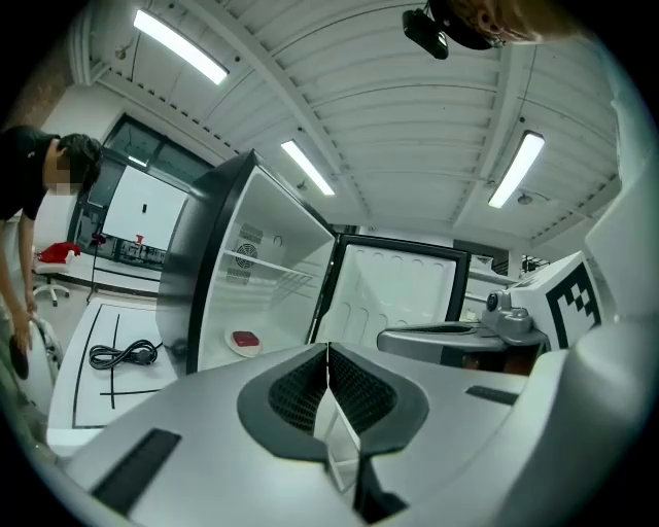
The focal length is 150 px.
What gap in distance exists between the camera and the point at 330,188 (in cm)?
247.9

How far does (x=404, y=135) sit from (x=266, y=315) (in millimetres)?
2255

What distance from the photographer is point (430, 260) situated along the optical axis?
1.327ft

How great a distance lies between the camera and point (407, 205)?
112.07 inches

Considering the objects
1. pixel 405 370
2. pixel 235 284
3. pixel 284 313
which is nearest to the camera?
pixel 405 370

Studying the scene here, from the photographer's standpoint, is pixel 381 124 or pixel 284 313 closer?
pixel 284 313

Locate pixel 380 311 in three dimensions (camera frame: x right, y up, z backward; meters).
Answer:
(0.158, -0.142, -0.447)

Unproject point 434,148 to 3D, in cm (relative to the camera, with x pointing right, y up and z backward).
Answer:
(129.5, 142.0, -142.9)

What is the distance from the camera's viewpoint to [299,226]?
1.636 feet

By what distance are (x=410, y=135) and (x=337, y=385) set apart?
227.5 cm

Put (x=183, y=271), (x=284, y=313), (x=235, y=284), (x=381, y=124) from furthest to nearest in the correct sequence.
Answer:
(x=381, y=124)
(x=284, y=313)
(x=235, y=284)
(x=183, y=271)

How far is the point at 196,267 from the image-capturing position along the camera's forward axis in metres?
0.21

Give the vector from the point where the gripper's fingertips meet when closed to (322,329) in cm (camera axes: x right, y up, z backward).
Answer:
(-2.5, -16.0, -37.4)

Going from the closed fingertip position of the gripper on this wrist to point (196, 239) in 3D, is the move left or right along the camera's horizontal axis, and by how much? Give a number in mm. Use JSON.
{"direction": "left", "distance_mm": 253}

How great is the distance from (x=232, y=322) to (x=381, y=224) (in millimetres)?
3618

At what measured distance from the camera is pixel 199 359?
0.20m

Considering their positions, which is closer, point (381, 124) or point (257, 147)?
point (381, 124)

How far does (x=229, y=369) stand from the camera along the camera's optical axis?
0.06m

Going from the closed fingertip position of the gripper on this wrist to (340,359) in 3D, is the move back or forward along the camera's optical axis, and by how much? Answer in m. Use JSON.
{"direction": "back", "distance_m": 0.019}

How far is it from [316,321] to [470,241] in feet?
13.52

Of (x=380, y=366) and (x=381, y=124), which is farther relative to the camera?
(x=381, y=124)

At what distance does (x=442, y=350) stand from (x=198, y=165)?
3.92 meters

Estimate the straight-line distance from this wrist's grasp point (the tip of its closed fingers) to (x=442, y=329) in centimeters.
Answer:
12.7

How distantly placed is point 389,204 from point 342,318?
3.15 metres

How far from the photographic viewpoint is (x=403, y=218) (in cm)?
330.4

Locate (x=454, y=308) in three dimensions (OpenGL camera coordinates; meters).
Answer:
(0.341, -0.119, -0.346)

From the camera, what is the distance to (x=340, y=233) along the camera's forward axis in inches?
22.35
